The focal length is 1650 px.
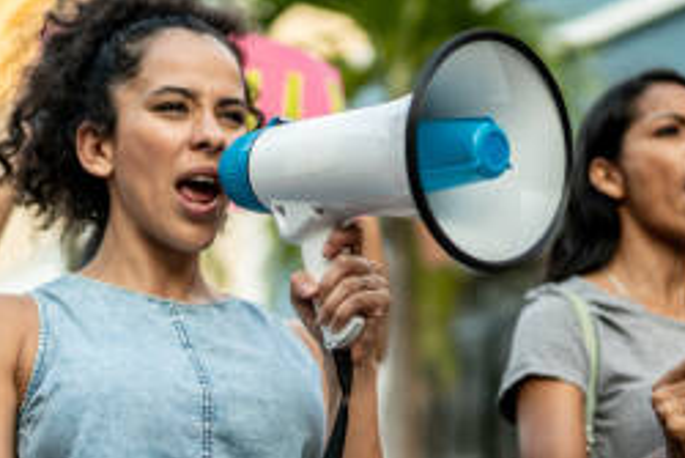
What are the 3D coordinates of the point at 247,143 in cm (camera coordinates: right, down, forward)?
(-11, -10, 197)

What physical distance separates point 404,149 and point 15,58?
3.69 feet

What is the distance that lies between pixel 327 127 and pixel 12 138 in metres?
0.68

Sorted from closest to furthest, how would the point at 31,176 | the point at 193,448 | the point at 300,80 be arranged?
the point at 193,448
the point at 31,176
the point at 300,80

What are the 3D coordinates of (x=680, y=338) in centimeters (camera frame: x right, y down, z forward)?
(51, 17, 249)

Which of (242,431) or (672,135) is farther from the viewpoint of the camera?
(672,135)

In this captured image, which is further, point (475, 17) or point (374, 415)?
point (475, 17)

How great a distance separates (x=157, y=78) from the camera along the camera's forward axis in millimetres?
2075

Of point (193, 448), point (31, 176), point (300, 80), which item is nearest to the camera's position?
point (193, 448)

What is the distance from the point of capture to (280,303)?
419 inches

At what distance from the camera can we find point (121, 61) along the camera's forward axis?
2115 millimetres

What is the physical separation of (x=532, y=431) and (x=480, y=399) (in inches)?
288

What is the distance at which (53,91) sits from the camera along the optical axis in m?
2.23

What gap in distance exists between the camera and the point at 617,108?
267 cm

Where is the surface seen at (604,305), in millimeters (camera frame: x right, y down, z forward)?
(394, 116, 2475)

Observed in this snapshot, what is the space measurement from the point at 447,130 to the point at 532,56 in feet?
0.55

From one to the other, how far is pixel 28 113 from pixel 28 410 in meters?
0.56

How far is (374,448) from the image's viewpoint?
2028 mm

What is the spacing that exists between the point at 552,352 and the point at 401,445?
574cm

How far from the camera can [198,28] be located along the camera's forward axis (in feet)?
7.14

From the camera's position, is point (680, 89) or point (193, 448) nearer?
point (193, 448)

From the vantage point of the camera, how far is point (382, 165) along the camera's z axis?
1.80 m

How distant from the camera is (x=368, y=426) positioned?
202 centimetres
